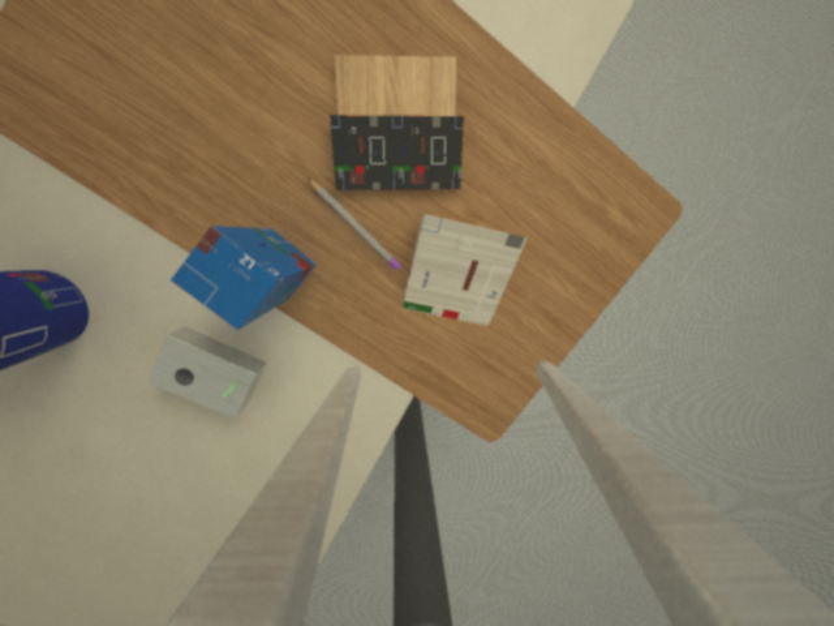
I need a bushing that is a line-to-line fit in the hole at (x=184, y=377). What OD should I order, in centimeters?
2.1 cm
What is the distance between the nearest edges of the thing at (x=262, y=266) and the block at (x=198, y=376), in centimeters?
8.3 cm
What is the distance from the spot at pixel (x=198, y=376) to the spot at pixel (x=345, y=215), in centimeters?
23.8 cm
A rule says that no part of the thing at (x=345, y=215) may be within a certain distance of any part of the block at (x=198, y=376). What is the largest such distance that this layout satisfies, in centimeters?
18.7 cm
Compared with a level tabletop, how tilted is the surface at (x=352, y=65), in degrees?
0°
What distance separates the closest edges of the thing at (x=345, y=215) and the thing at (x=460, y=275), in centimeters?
1.2 cm
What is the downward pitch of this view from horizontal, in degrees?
77°
